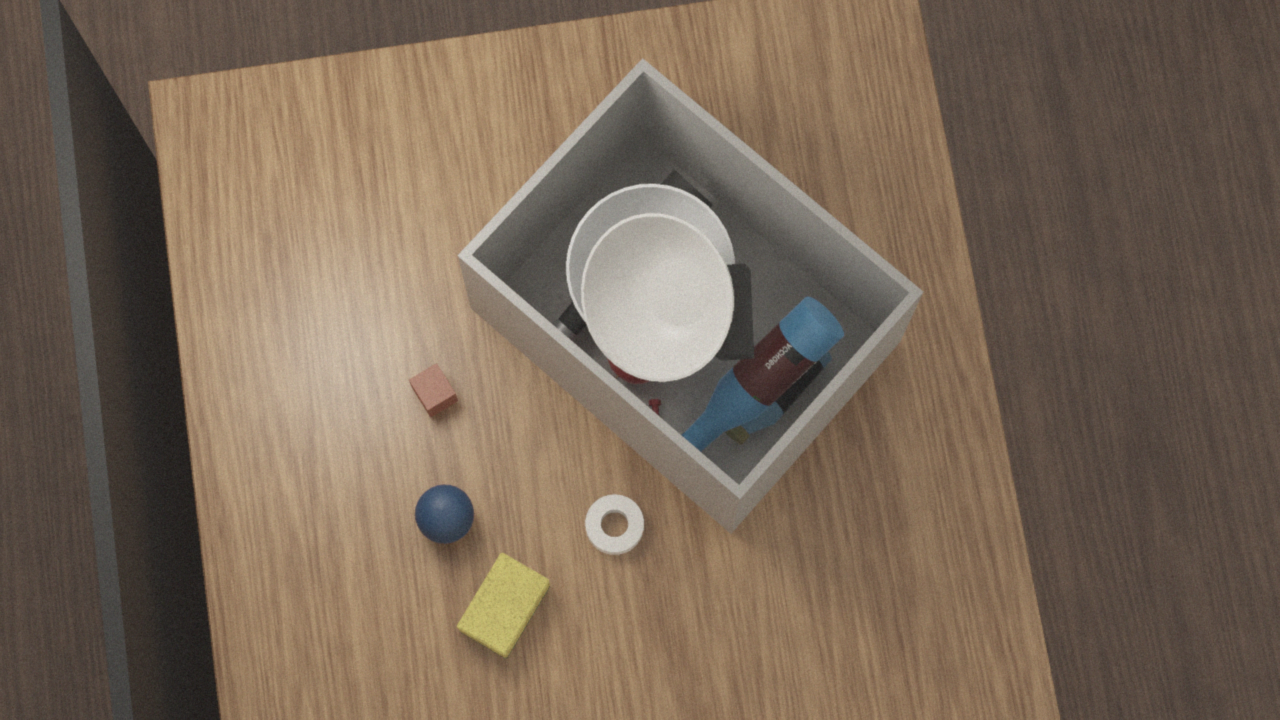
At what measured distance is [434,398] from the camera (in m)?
2.675

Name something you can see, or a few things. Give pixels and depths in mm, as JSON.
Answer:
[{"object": "block", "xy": [433, 390], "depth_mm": 2677}]

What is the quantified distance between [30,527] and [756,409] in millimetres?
1351

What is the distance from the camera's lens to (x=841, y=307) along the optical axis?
8.993 ft

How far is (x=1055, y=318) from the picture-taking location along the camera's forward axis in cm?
355.4

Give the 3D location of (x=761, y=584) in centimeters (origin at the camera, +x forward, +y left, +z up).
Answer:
(266.7, -13.7, -25.4)

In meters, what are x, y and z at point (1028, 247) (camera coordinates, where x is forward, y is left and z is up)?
(3.580, -0.590, 0.171)

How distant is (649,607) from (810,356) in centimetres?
34.3

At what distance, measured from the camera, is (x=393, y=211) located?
2.769m

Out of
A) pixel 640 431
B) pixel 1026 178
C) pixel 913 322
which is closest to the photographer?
pixel 640 431

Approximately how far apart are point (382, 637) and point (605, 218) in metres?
0.533

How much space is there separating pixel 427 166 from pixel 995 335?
111.3cm

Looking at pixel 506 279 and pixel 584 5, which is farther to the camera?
pixel 584 5

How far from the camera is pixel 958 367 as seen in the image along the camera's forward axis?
272.8 centimetres

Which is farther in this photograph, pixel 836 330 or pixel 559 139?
pixel 559 139

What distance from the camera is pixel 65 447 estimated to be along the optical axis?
3498 millimetres

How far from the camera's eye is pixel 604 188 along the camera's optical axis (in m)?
2.774

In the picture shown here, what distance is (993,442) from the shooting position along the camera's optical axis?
2707mm
